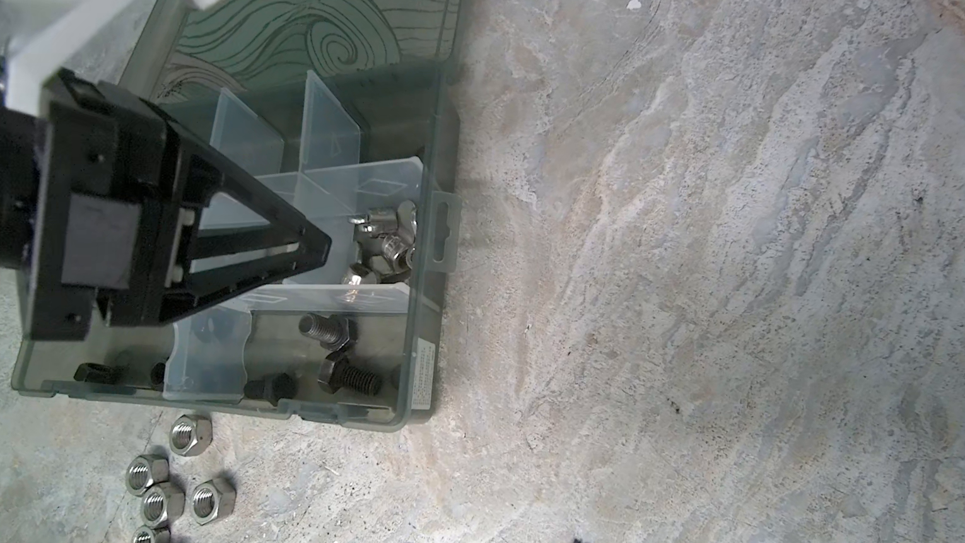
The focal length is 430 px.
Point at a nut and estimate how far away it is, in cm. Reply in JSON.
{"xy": [212, 505], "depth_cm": 28.1}
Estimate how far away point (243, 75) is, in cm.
36.4
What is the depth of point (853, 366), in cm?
20.2
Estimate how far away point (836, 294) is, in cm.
21.0
